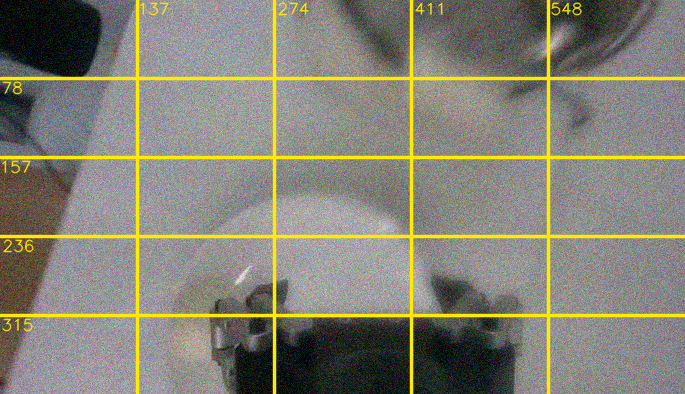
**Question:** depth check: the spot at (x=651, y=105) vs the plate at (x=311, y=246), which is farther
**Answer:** the spot at (x=651, y=105)

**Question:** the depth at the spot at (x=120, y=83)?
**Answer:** 36.3 cm

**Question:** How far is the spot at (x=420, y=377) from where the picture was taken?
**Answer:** 12.7 cm

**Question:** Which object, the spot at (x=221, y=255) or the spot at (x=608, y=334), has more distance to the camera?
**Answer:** the spot at (x=608, y=334)

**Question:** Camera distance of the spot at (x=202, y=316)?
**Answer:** 37.0 cm

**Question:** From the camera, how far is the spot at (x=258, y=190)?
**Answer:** 40.6 cm

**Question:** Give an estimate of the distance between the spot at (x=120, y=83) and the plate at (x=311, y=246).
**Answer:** 26.8 cm

